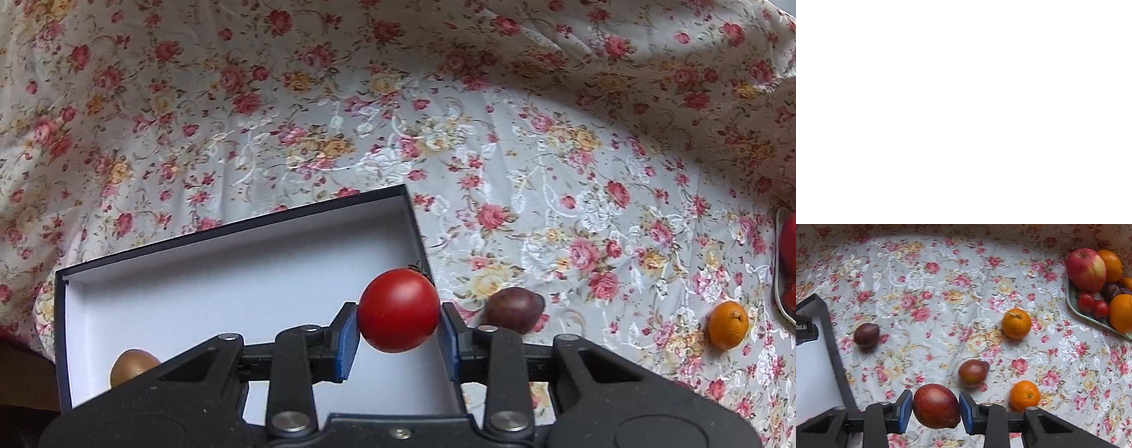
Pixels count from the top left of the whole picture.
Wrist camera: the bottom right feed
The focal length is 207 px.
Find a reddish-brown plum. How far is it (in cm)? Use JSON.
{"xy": [973, 372], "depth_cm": 24.7}
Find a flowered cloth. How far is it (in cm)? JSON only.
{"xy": [932, 279], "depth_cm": 32.3}
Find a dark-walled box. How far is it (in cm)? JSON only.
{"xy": [832, 340], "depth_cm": 28.3}
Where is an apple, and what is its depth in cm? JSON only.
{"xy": [1085, 270], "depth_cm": 24.5}
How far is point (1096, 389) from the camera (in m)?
0.248
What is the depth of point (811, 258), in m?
0.369
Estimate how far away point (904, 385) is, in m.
0.274
